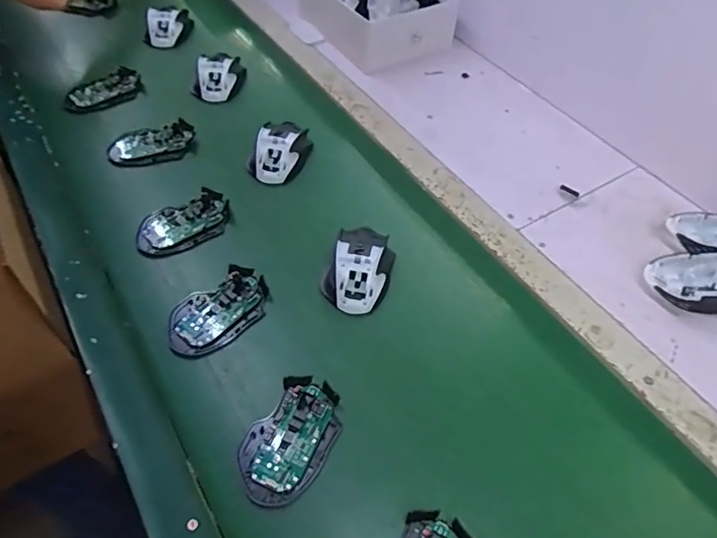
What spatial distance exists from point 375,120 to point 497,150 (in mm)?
188

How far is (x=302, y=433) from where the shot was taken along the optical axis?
47.3 cm

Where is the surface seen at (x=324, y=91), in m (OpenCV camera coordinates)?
(-0.055, -0.286, 0.832)

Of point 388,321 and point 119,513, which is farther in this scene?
point 119,513

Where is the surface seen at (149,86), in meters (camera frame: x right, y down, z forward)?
(-0.332, -0.290, 0.821)

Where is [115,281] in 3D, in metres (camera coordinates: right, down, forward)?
(-0.277, 0.014, 0.588)

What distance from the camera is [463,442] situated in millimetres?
523

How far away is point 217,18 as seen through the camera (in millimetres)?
1048

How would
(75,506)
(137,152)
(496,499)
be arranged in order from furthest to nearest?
(75,506) > (137,152) > (496,499)

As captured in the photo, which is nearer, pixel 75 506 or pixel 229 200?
pixel 229 200

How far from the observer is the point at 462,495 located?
0.514 metres

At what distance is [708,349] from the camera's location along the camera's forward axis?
1.847 feet

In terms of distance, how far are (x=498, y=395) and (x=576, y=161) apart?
15.94 inches

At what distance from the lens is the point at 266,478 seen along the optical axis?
1.474ft

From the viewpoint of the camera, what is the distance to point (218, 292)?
0.562m

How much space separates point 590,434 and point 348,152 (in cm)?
46.7

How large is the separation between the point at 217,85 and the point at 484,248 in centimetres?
48.2

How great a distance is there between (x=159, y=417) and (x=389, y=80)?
62.3 cm

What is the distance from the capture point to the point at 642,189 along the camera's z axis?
2.339ft

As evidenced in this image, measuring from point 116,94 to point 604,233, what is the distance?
2.395ft

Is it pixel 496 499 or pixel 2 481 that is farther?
pixel 2 481

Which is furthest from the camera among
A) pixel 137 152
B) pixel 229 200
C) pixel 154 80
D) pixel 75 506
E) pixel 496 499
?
pixel 75 506

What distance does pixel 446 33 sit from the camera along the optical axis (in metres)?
0.901
